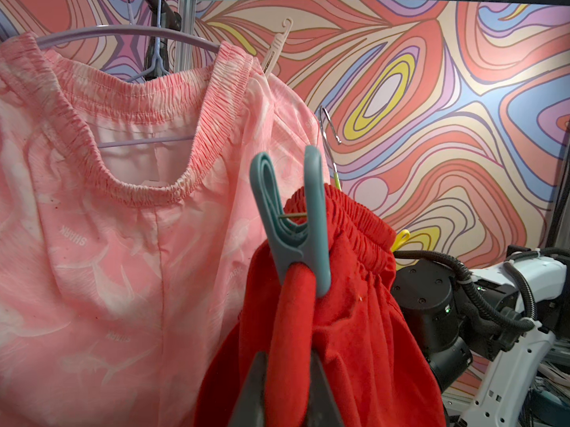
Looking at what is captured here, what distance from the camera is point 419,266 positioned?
283 mm

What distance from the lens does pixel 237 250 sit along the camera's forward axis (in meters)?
0.275

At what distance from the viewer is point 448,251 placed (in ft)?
2.287

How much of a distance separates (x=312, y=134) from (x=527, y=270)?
1.076 ft

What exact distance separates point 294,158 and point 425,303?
0.203 m

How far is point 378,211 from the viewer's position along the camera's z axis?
28.09 inches

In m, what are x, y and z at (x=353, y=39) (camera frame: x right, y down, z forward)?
(0.173, -0.413, 0.680)

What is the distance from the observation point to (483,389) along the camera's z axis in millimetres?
438

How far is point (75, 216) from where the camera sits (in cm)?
25.7

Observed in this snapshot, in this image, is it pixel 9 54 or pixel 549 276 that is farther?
pixel 549 276

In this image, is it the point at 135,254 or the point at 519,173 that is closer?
the point at 135,254

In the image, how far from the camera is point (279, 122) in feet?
1.049

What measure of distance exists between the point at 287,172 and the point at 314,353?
26.6 cm

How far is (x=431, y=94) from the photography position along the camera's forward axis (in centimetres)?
66.6

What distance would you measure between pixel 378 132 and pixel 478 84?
0.246 m

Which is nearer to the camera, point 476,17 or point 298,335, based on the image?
point 298,335

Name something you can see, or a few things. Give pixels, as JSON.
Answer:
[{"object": "lilac hanger", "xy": [126, 29]}, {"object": "teal clothespin", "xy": [295, 227]}]

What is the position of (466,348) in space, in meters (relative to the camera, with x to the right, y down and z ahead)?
(0.192, 0.135, 0.285)
